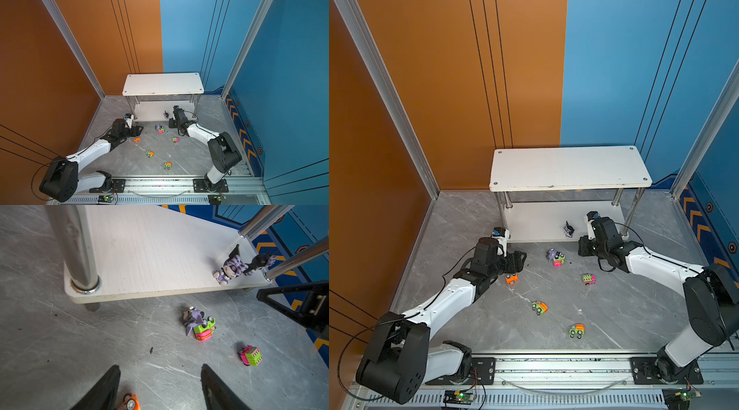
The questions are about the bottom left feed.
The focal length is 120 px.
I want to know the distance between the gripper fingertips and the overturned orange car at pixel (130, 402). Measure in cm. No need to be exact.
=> 9
